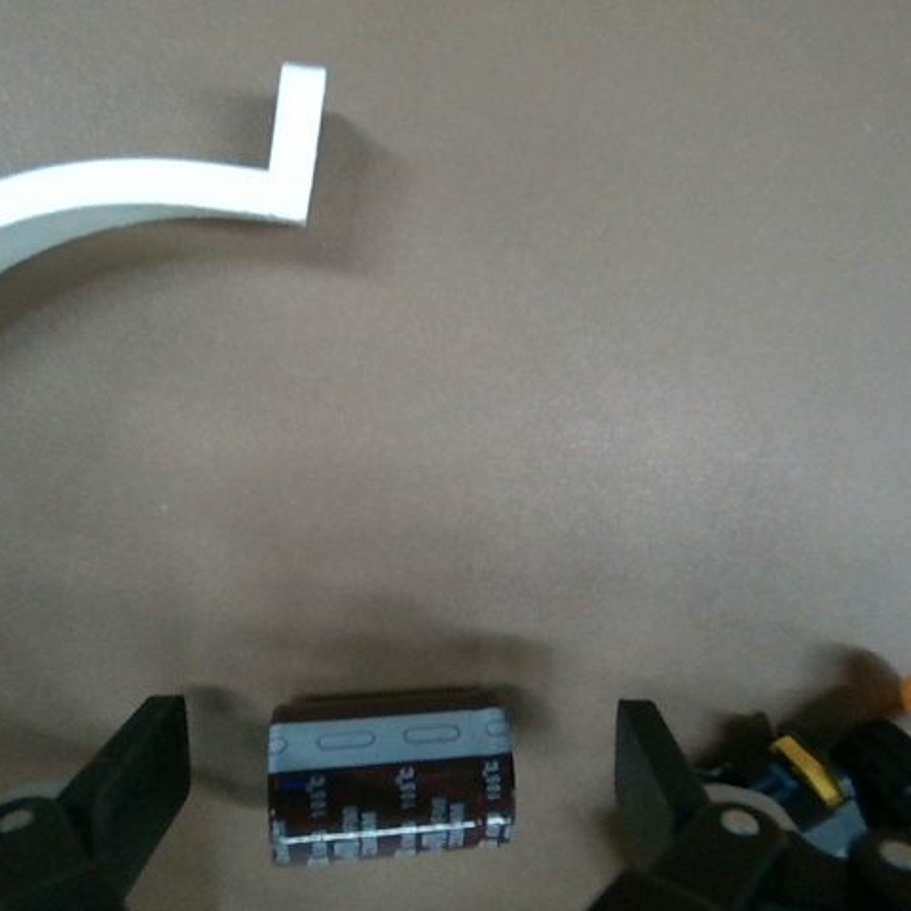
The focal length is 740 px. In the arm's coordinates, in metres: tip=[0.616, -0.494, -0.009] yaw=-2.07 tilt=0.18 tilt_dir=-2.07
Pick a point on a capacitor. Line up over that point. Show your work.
Capacitor: pixel (391, 790)
Going straight down, the gripper lands at: (402, 741)
Error right in the picture ≈ -0.006 m
Error up in the picture ≈ 0.006 m, after correcting for the viewing angle (in raw pixels, the point is below the landing spot)
Picture right, in the arm's axes = (cos(yaw), sin(yaw)) = (cos(-2.07), sin(-2.07)) = (-0.479, -0.878)
Picture up, in the arm's axes = (-sin(yaw), cos(yaw)) = (0.878, -0.479)
Move = error right · picture right + error up · picture up = -0.006 · (-0.479, -0.878) + 0.006 · (0.878, -0.479) = (0.008, 0.002) m
New position = tip + move = (0.616, -0.494) + (0.008, 0.002) = (0.624, -0.492) m
Distance to move = √(0.008² + 0.002²) = 0.008 m
Lined up before the move (within 0.02 m)? 0.008 < 0.02, so yes
